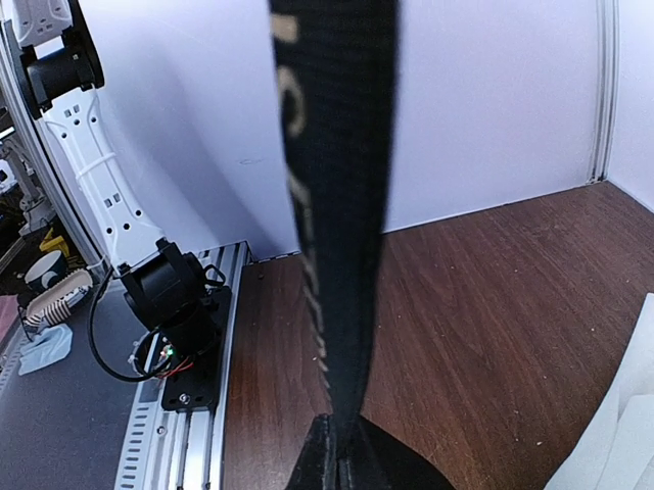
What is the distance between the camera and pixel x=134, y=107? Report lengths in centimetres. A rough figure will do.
About 44 centimetres.
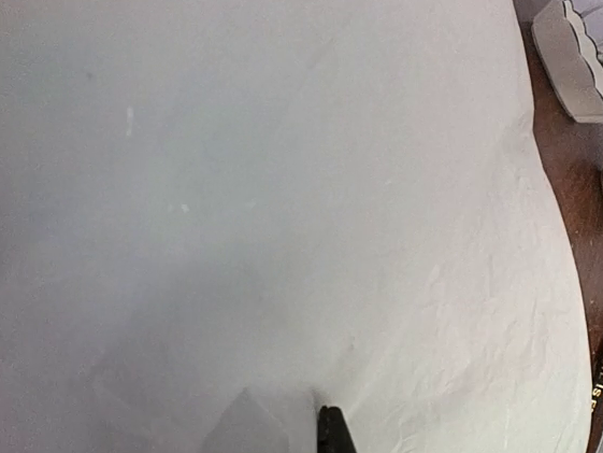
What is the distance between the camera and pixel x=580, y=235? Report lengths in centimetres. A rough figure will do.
About 24 centimetres.
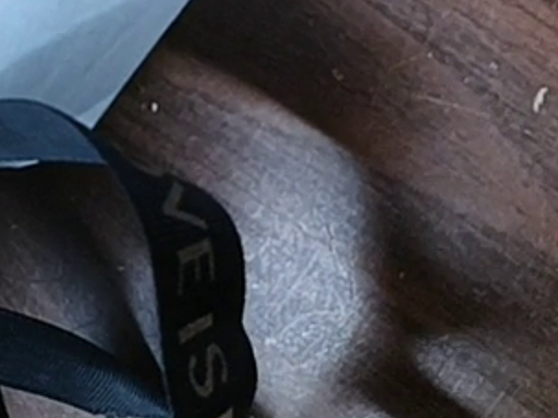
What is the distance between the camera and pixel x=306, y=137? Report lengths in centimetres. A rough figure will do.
About 11 centimetres.
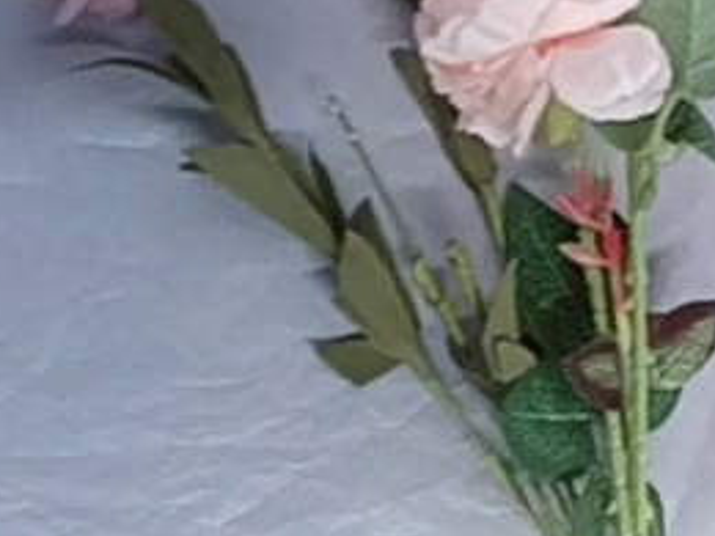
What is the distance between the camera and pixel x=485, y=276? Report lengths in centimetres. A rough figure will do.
About 25 centimetres.
